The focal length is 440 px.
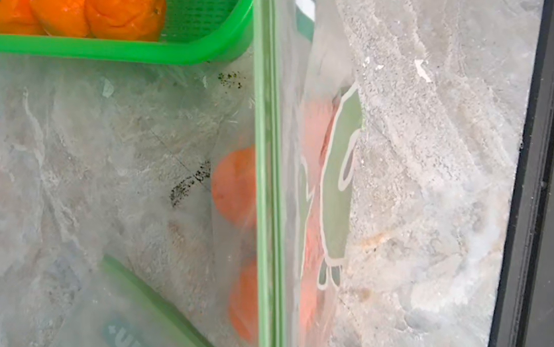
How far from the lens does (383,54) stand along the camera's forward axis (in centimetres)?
39.8

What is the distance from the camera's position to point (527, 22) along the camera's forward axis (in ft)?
1.21

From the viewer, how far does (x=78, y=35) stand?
43.1 centimetres

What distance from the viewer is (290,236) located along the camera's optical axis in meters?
0.09

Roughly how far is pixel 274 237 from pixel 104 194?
0.41 meters

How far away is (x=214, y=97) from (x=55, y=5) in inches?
6.85

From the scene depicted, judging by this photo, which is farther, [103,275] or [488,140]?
[103,275]

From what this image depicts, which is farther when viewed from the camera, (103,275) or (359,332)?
(103,275)

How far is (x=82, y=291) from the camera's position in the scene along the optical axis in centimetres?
44.6

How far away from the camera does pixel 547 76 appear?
0.36 metres

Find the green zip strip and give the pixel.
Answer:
(268, 85)

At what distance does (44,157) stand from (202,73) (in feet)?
0.65

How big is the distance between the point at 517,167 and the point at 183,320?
31.4cm

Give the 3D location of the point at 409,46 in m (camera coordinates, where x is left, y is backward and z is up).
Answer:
(-0.117, -0.393, 0.106)

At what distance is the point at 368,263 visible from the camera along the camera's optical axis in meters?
0.38

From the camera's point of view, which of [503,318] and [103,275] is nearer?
[503,318]

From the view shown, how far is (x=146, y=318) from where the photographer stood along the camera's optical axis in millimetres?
425

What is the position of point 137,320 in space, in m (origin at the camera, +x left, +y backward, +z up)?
(0.132, -0.427, -0.129)
